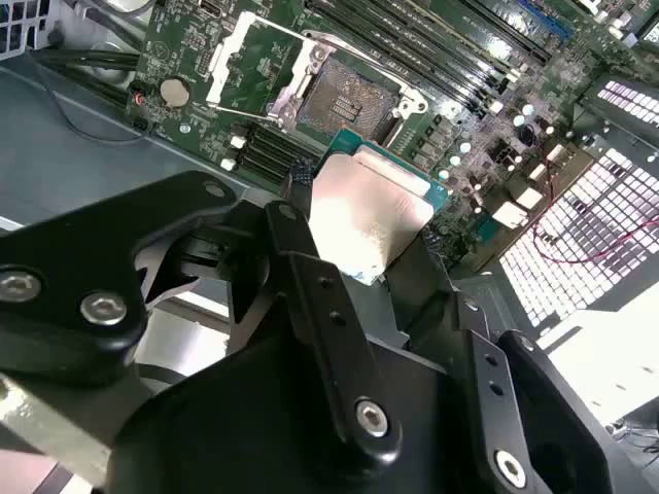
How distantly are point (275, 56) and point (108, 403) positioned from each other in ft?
0.88

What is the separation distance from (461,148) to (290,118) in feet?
0.42

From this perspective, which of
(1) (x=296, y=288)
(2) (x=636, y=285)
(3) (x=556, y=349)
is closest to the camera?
(1) (x=296, y=288)

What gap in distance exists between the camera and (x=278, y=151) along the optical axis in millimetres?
318

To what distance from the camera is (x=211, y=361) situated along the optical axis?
39.6cm

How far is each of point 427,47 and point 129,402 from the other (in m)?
0.28

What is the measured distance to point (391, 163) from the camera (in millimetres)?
144

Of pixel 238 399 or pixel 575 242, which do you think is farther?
pixel 575 242

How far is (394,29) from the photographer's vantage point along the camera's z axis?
0.27 m

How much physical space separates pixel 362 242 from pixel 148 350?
298 millimetres

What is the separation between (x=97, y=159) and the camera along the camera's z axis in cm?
26.3

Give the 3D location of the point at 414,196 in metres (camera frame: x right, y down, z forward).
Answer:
(0.031, -0.017, 0.145)

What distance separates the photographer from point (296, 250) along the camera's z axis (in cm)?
9.5

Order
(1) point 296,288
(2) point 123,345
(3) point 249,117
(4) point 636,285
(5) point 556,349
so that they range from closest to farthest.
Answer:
(2) point 123,345 → (1) point 296,288 → (4) point 636,285 → (5) point 556,349 → (3) point 249,117

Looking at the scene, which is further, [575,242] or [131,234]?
[575,242]

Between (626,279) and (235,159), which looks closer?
(626,279)

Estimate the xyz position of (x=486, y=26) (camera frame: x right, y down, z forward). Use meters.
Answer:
(0.103, -0.143, 0.264)

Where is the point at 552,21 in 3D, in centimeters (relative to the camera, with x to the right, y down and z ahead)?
(14.5, -14.4, 26.0)

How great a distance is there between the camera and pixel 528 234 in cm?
31.2

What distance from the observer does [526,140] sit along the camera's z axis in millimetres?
301

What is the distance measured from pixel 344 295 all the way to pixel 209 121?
10.29 inches

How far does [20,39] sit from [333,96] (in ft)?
0.67

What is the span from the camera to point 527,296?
28.7 centimetres
